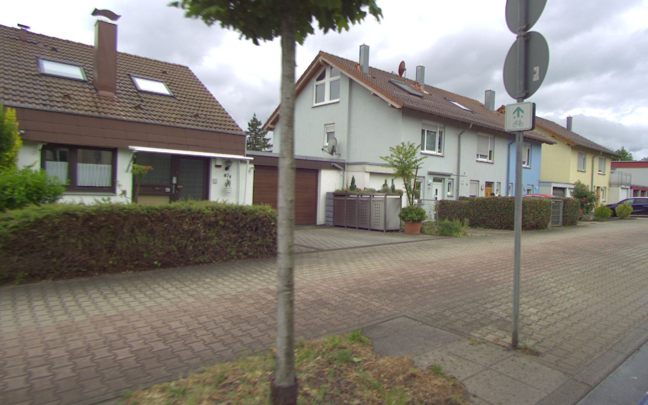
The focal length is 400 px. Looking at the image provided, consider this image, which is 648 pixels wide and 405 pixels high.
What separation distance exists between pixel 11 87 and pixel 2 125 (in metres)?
2.45

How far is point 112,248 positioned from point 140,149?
519cm

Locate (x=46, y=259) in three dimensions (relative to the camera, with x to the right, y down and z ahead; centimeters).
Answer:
(-372, 73, 556)

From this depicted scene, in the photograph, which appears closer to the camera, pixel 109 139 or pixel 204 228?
pixel 204 228

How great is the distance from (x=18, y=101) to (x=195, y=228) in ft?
22.1

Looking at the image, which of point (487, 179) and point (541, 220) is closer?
point (541, 220)

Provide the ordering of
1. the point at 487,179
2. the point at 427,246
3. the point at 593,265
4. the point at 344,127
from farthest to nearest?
the point at 487,179 → the point at 344,127 → the point at 427,246 → the point at 593,265

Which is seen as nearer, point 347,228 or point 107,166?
point 107,166

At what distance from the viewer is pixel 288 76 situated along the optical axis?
96.1 inches

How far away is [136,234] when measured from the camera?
6410mm

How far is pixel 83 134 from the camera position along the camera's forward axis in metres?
10.6

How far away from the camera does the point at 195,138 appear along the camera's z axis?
1246cm

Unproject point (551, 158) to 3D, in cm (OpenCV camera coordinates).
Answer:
(1876, -348, 3270)

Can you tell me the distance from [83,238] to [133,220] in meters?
0.70

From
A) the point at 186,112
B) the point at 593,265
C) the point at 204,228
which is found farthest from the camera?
the point at 186,112

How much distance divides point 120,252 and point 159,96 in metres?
8.88

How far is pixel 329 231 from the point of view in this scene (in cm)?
1296

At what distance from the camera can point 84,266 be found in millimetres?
5911

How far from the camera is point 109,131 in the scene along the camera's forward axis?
433 inches

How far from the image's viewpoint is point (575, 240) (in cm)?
1117

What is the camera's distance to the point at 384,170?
1664 centimetres

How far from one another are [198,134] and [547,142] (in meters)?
30.5

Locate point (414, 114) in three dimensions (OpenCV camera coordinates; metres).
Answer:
(4.30, -4.04, 19.01)
